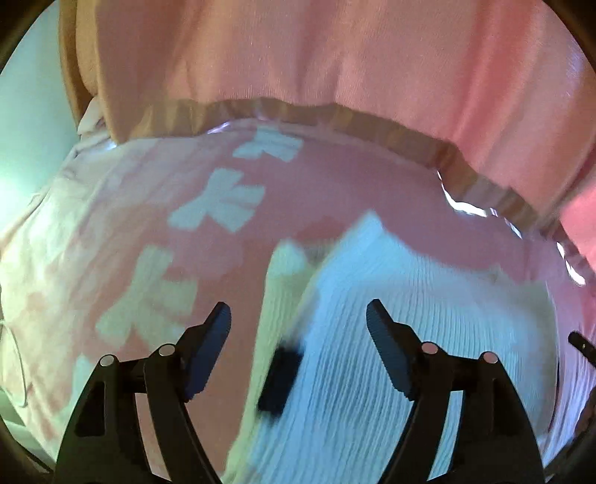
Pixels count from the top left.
In camera coordinates, the white ribbed knit garment at pixel column 348, row 347 has a depth of 18 centimetres.
The z-distance from the camera to point column 271, row 354 is 17 centimetres.
In this image, the depth of point column 493, row 228 is roughly 33 centimetres.
distance from point column 411, row 294 to the white ribbed knit garment at pixel column 348, row 347 is roughly 10 centimetres
Along the camera's viewing axis, point column 170, row 64 is 23 centimetres out.
